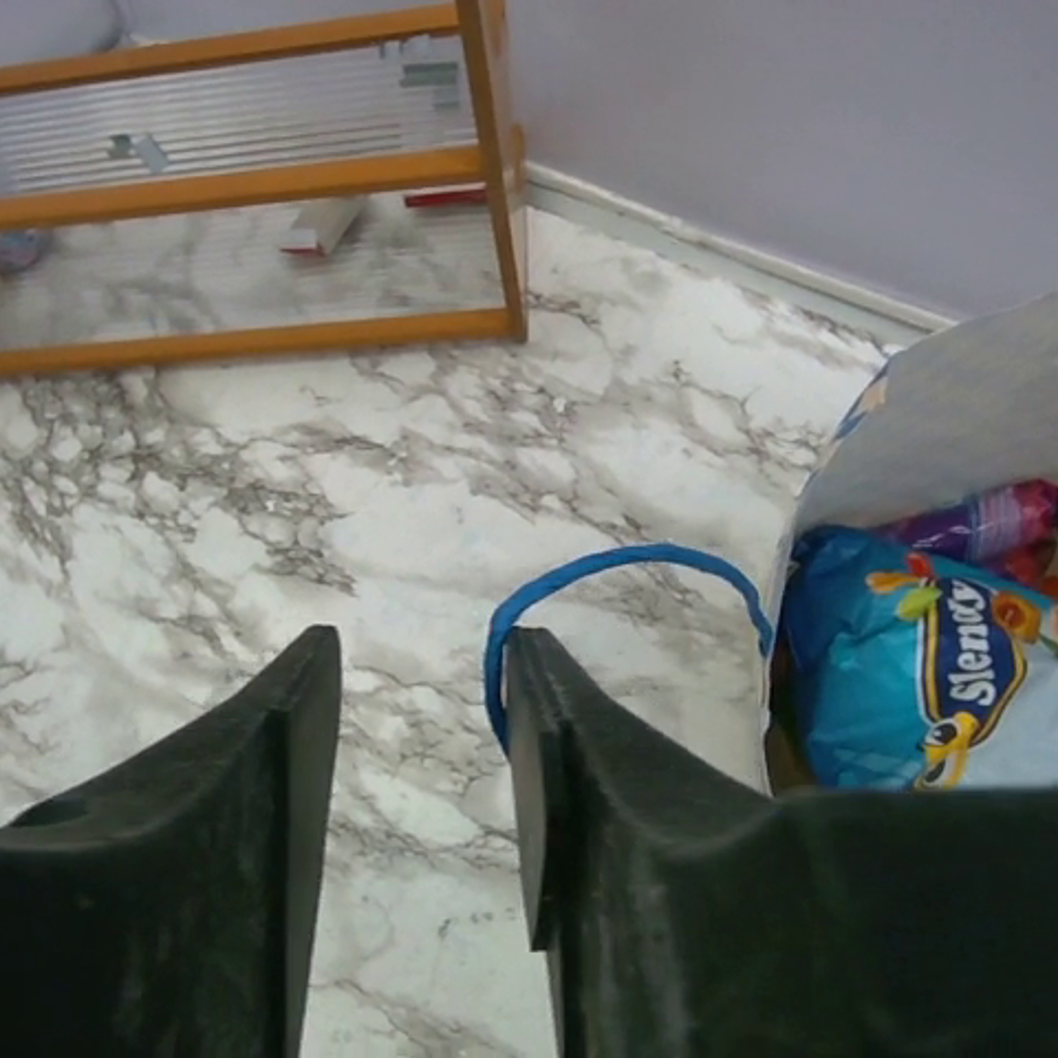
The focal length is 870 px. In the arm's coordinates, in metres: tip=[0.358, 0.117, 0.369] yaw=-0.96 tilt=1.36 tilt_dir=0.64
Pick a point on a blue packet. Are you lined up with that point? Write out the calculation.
Blue packet: pixel (946, 677)
Spot straight below the gripper: (548, 869)
Offset right in the image ≈ 0.161 m
Offset up in the image ≈ 0.046 m
Image right, in the arm's axes = (cos(yaw), sin(yaw)) = (cos(-0.96), sin(-0.96)) = (0.574, -0.819)
Image up, in the arm's axes = (-sin(yaw), cos(yaw)) = (0.819, 0.574)
Move = offset right * image right + offset up * image up = 0.161 * (0.574, -0.819) + 0.046 * (0.819, 0.574) = (0.130, -0.105) m
Target = tip + move = (0.358, 0.117) + (0.130, -0.105) = (0.488, 0.012) m
Length of the move = sqrt(0.130^2 + (-0.105)^2) = 0.167 m
Lined up (within 0.02 m)? 0.167 >= 0.02, so no
